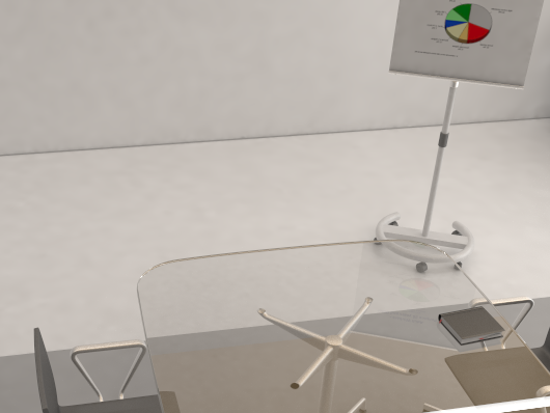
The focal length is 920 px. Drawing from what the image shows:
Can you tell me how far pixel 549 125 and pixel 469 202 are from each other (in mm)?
1467

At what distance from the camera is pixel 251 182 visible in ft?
19.2

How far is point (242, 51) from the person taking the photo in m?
6.08

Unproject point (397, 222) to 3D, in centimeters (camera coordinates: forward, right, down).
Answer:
(555, 73, 10)

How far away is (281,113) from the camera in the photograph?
21.0 feet

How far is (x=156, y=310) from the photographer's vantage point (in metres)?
3.41

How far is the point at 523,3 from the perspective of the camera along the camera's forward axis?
453 centimetres

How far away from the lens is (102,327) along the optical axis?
14.6 ft

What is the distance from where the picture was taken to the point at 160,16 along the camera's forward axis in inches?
228

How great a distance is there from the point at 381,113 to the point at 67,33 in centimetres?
227

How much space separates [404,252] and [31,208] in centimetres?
250

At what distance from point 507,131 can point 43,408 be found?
4.79 metres

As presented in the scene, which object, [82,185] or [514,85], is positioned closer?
[514,85]

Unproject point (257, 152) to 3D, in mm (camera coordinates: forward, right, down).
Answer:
(6238, -119, -365)

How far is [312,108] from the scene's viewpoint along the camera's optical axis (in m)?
6.44

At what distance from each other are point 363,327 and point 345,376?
0.30 m

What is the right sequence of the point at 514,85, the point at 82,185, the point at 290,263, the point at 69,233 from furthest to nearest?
the point at 82,185
the point at 69,233
the point at 514,85
the point at 290,263

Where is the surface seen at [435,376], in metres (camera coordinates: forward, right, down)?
(3.21, 0.55, 0.59)

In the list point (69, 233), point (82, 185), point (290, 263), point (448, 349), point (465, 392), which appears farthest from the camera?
point (82, 185)

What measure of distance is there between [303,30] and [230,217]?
57.1 inches

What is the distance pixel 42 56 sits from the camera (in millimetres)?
5708

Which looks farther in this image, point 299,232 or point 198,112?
point 198,112

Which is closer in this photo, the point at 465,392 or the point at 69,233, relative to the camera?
the point at 465,392
